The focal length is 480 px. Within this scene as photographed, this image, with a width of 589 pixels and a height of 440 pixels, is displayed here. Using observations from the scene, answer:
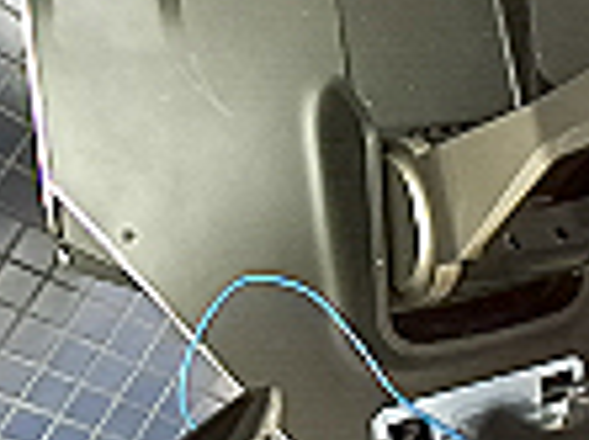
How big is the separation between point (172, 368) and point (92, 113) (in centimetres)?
46.4

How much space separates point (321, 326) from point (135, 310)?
39.2 cm

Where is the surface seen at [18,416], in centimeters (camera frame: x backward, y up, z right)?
(-66.9, -26.4, -36.8)

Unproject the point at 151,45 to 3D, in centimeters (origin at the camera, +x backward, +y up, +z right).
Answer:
(-36.1, 12.9, -10.4)

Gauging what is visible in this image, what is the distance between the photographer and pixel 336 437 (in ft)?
1.278

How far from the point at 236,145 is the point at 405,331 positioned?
0.682 feet

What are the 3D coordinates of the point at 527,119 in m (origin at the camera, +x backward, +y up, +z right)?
(-0.264, 0.058, 0.134)

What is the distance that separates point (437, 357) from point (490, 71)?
0.286 meters

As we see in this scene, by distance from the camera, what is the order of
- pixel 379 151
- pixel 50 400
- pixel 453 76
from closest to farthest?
pixel 379 151
pixel 453 76
pixel 50 400

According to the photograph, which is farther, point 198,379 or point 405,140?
point 198,379

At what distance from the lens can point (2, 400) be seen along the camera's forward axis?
663 millimetres

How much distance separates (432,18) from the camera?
453 mm

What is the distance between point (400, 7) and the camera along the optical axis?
446 mm

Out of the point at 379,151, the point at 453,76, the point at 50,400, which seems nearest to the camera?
the point at 379,151

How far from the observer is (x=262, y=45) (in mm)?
379

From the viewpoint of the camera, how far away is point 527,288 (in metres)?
0.455

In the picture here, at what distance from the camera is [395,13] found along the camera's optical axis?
0.445m

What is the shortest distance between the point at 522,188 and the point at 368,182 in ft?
0.381

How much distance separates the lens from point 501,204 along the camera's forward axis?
278 mm

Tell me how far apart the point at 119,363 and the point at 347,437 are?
42.0cm

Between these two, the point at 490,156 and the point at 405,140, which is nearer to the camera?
the point at 490,156

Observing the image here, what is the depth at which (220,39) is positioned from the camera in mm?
372

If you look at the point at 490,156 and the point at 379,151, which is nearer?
the point at 490,156
